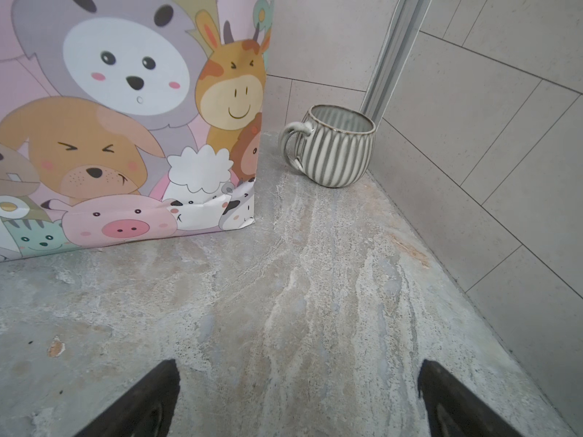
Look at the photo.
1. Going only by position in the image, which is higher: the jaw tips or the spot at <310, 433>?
The jaw tips are higher in the image.
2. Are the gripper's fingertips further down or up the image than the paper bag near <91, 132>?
In the image, the gripper's fingertips appear further down.
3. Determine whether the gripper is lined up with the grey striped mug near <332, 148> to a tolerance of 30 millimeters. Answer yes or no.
no
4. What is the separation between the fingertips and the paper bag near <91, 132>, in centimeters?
Approximately 16.0 centimeters.
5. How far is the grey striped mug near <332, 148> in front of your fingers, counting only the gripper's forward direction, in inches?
Something like 9.2 inches.
